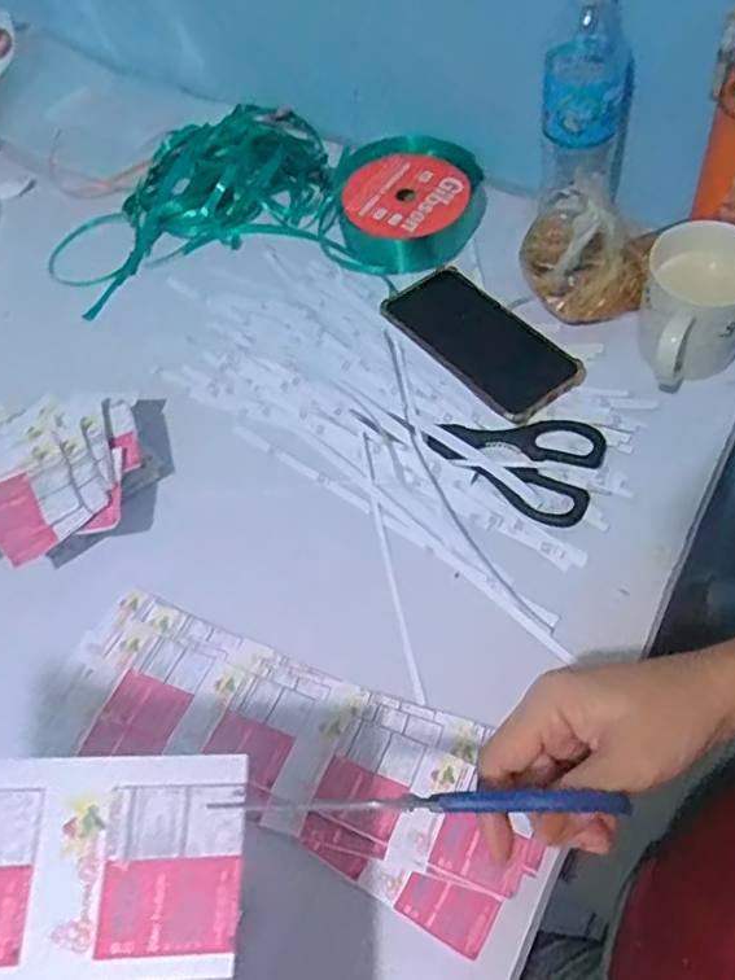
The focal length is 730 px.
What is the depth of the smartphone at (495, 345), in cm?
59.1
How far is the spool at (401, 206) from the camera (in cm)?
66.2
